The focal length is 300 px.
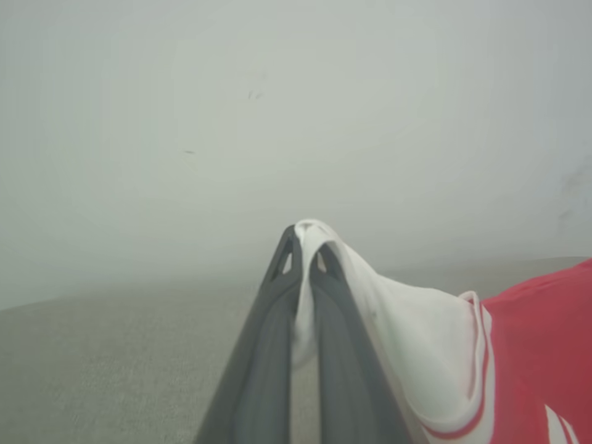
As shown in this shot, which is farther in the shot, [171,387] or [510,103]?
[510,103]

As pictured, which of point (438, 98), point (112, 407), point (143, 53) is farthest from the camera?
point (438, 98)

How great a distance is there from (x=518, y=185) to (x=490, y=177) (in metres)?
0.081

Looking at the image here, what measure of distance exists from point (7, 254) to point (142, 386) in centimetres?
44.2

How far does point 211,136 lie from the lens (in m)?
0.503

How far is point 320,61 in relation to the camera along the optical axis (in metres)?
0.478

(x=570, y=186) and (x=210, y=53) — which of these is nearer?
(x=210, y=53)

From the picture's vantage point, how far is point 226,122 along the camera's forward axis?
0.497m

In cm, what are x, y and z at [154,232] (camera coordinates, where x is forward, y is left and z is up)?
(55.7, 25.3, -1.9)

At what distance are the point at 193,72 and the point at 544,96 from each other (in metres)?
0.653

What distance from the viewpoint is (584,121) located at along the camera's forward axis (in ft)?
1.921

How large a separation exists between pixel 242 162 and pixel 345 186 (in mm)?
194

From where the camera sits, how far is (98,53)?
0.438 metres

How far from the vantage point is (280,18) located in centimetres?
44.7

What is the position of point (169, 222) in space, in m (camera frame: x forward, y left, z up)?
(0.552, 0.225, 0.000)

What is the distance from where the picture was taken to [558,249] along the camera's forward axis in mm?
716

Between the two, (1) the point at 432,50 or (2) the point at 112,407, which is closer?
(2) the point at 112,407

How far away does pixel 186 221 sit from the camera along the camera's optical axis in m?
0.555

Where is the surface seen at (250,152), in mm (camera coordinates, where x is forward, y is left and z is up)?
(521, 79, 119)

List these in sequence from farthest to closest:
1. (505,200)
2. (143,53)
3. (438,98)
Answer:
(505,200), (438,98), (143,53)

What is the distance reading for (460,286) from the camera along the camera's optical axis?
46.0cm

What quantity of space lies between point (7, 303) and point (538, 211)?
3.671ft

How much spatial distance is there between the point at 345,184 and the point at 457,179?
0.783 feet
